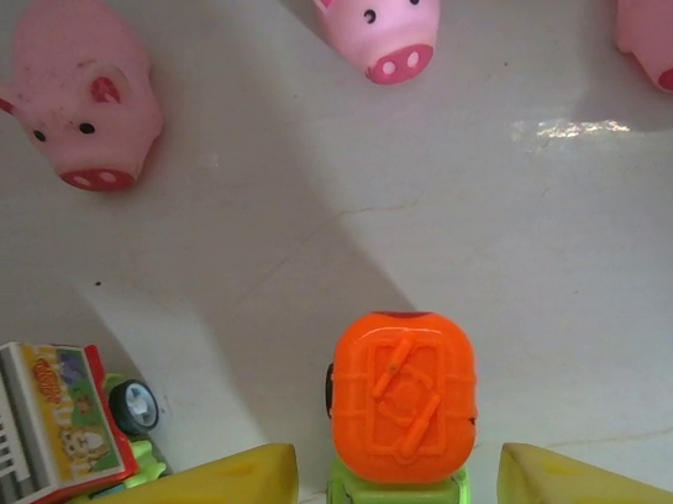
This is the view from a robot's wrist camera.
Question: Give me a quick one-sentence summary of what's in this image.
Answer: Several small toys, including pink pigs and colourful toy vehicles, sit on a pale, shiny surface with yellow gripper fingers at the bottom edge.

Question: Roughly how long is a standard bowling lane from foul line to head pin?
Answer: It's about 18.3 metres (60 feet) from the foul line to the head pin.

Question: Is the orange-topped blocky toy near (401, 414) more than 1cm wide, edge to edge?
Answer: Yep

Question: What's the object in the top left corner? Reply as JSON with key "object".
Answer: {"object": "pink toy pig"}

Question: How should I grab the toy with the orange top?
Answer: Grip gently from both sides.

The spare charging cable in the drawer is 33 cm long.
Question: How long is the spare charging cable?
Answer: 33 cm

